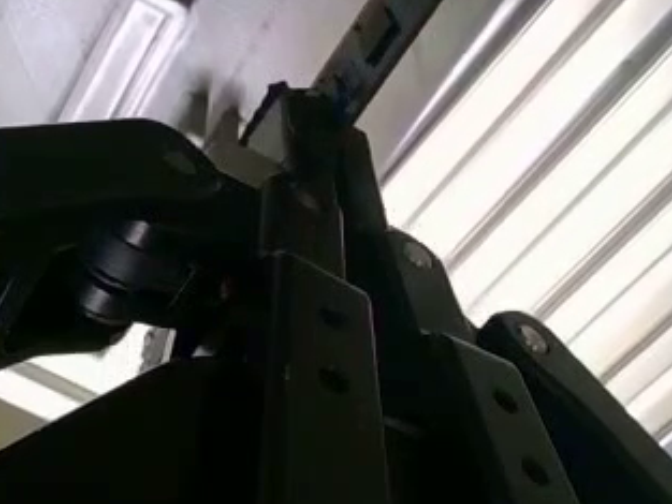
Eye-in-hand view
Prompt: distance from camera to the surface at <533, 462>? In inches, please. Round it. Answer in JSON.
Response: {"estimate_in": 3}

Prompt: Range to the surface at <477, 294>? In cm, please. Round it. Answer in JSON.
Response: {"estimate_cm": 29}

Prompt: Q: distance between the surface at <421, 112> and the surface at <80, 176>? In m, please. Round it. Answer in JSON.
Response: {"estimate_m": 0.17}

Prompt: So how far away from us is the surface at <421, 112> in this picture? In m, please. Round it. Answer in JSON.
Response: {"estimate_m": 0.25}

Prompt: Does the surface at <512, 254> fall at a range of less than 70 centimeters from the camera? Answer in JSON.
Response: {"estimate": true}

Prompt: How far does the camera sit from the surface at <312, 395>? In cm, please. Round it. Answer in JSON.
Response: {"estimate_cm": 8}

